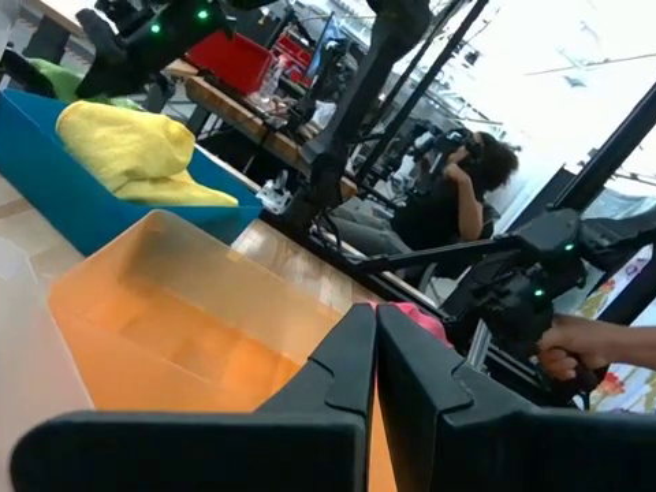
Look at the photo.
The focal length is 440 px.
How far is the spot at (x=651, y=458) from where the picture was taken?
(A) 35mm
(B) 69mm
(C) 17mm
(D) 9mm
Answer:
(A) 35mm
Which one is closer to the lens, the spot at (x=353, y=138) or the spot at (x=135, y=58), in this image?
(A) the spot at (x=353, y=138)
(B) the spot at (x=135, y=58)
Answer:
(B) the spot at (x=135, y=58)
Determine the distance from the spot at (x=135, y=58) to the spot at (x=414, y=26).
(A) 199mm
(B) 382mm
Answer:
(B) 382mm
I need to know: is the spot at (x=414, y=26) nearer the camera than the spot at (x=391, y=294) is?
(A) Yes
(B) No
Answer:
(A) Yes
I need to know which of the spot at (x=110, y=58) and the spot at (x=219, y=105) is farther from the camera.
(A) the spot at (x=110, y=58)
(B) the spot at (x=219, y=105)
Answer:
(B) the spot at (x=219, y=105)
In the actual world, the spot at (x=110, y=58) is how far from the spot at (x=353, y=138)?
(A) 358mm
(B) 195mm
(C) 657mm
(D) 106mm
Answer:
(A) 358mm
